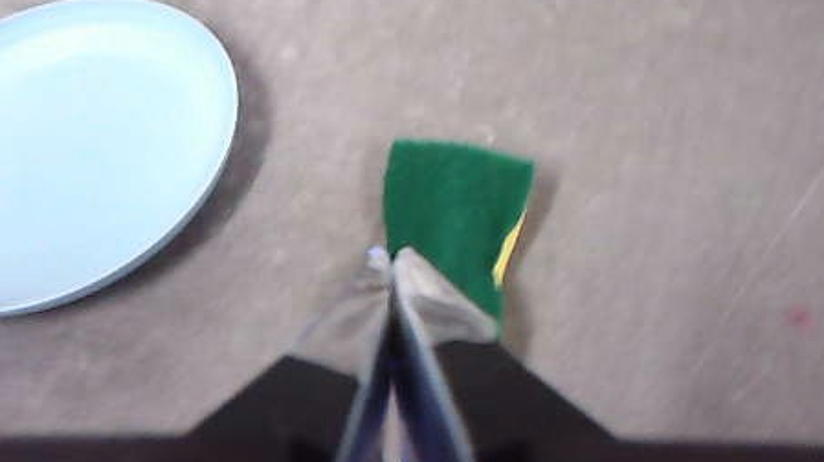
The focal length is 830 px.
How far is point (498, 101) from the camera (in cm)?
43.8
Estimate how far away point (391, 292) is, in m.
0.115
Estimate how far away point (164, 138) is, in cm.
43.9
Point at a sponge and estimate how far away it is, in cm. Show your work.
Pixel: (459, 204)
Edges: (382, 213), (516, 244)
Span in pixels = √((516 − 382)² + (244 − 213)²) = 138 px
Actual span ≈ 6.2 cm
Depth = focal length × actual span / span in pixels = 830 × 6.2 / 138 = 37.3 cm
